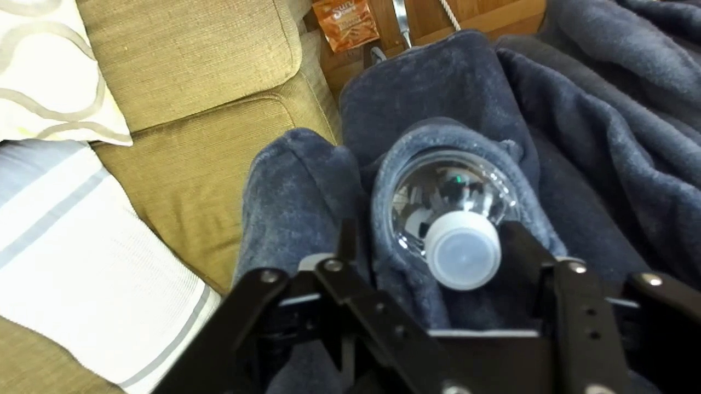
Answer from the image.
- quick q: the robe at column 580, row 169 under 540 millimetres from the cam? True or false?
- True
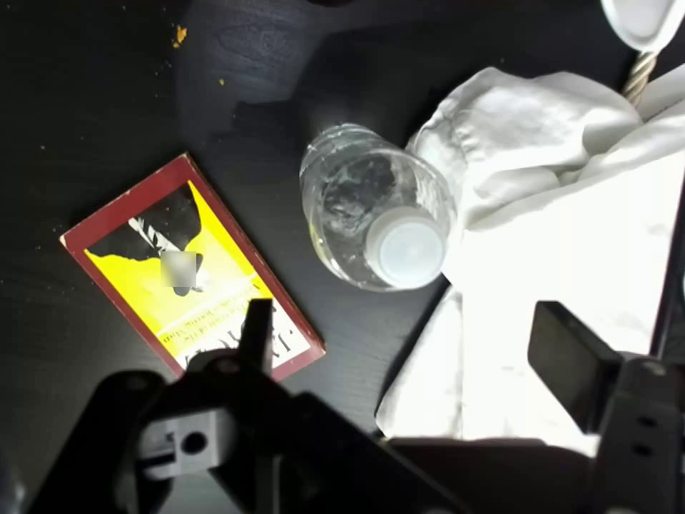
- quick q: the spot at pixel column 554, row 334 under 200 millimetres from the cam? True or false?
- True
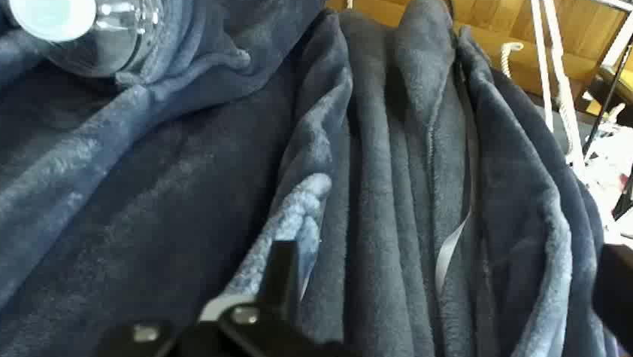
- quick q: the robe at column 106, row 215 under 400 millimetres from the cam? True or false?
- True
